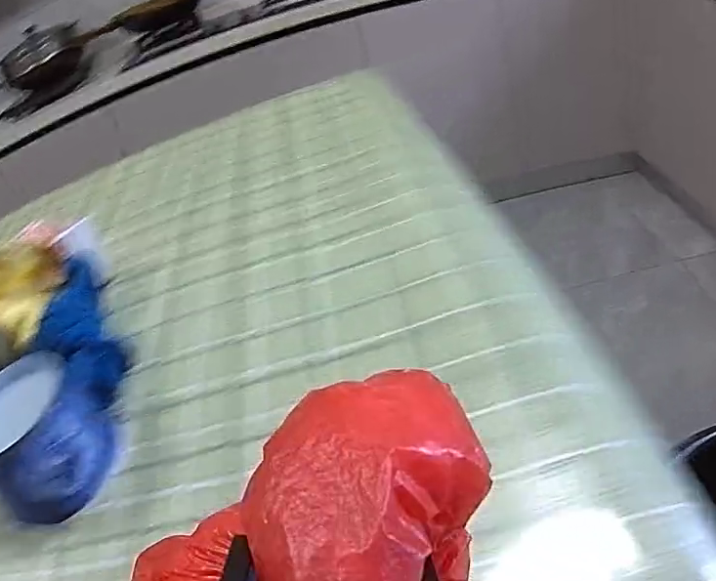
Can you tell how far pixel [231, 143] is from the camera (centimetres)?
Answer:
62.2 centimetres or so.
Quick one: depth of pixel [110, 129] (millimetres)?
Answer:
That's 1706 millimetres.
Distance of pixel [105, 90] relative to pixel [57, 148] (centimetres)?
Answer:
It's about 25.1 centimetres.
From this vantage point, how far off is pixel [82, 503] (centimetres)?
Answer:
Estimated at 25.8 centimetres.
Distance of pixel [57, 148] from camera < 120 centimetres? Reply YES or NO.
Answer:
NO
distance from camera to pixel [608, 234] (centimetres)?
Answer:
Depth: 180.3 centimetres.
